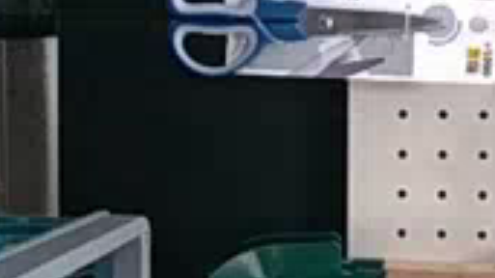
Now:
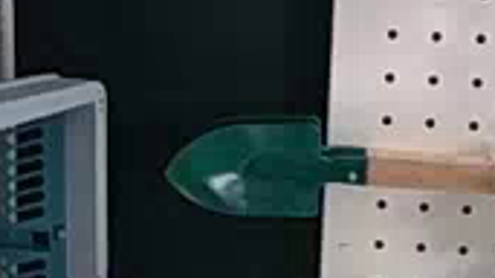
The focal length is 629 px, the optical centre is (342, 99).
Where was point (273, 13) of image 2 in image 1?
[293, 135]
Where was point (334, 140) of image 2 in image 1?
[354, 253]
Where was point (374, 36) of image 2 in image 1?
[386, 157]
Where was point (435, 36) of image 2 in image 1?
[441, 154]
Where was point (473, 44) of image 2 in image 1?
[476, 160]
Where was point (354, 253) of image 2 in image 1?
out of view
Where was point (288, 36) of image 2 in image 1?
[307, 155]
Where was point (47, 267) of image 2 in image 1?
out of view
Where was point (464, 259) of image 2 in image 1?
out of view
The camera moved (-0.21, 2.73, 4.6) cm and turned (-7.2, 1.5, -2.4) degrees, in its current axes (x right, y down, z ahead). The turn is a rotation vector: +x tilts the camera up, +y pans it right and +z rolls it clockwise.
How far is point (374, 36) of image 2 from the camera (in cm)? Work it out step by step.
Match in image 1: (386, 157)
Lens distortion: small
With the camera's turn undone = (386, 157) rotated by (7.2, -1.5, 2.4) degrees = (369, 79)
Shift in y = 79 - 36 = 43 px
Pixels from centre = 79 - 99 = -20 px
Depth = (focal length * move down - pixels from centre * move ahead) / shift = (629 * 2.73 - (-20) * 4.6) / 43 = (1717.17 - (-92)) / 43 = 1809.17 / 43 = 42.1 cm
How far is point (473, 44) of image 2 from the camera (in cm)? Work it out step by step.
Match in image 1: (476, 160)
Lens distortion: small
With the camera's turn undone = (476, 160) rotated by (7.2, -1.5, 2.4) degrees = (457, 86)
Shift in y = 86 - 44 = 42 px
Pixels from centre = 86 - 99 = -13 px
Depth = (focal length * move down - pixels from centre * move ahead) / shift = (629 * 2.73 - (-13) * 4.6) / 42 = (1717.17 - (-59.8)) / 42 = 1776.97 / 42 = 42.3 cm
